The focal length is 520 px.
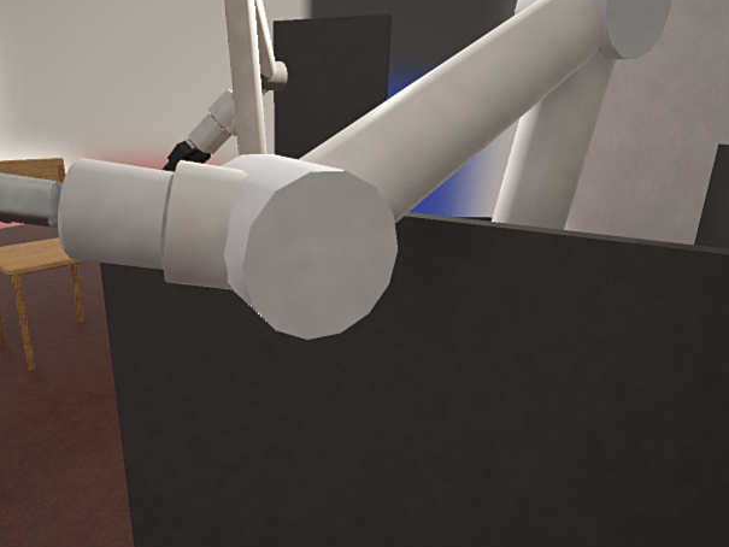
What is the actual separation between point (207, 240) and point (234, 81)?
50.7 cm

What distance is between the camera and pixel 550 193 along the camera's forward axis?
52.8 centimetres

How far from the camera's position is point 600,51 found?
0.501 meters

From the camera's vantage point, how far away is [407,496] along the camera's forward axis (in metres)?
0.541

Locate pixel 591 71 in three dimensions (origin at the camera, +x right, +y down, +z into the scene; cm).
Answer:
(21.5, -19.3, 50.7)

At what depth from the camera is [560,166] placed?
0.523 m

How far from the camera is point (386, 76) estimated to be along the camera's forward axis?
9.099 ft

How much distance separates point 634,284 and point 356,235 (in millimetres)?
235

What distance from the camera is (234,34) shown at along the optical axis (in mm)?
694

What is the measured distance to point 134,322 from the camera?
65.7 cm

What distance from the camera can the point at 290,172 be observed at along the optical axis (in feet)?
0.903

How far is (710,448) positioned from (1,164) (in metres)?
2.706

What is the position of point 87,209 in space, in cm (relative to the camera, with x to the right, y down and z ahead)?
(-14.9, -3.5, 26.9)

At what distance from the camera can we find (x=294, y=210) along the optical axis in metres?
0.267

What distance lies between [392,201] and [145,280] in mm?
416

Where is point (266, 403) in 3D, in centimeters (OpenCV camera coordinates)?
(-11.4, 15.0, 59.3)

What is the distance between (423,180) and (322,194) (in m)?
0.103

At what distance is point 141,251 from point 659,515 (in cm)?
44.9
